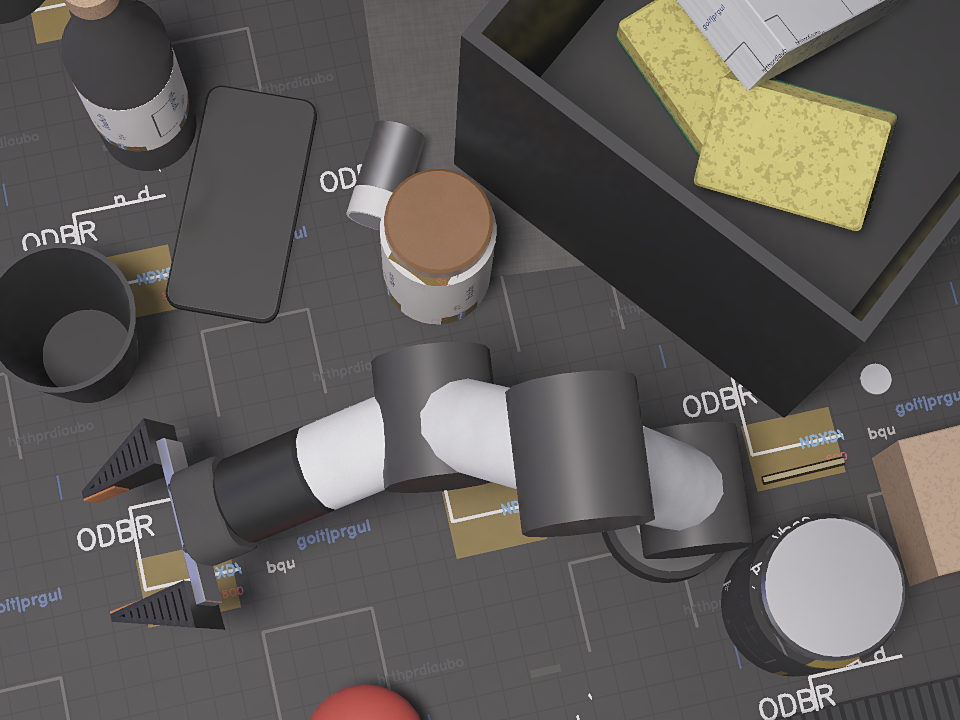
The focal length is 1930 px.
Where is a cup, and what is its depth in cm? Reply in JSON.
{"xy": [67, 323], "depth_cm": 118.5}
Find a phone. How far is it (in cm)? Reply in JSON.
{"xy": [241, 204], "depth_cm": 119.9}
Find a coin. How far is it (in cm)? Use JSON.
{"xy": [875, 379], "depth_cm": 119.5}
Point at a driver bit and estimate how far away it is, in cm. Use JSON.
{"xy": [803, 470], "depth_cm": 117.9}
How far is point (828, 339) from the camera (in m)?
1.009
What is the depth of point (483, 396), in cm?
92.2
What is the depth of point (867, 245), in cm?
121.1
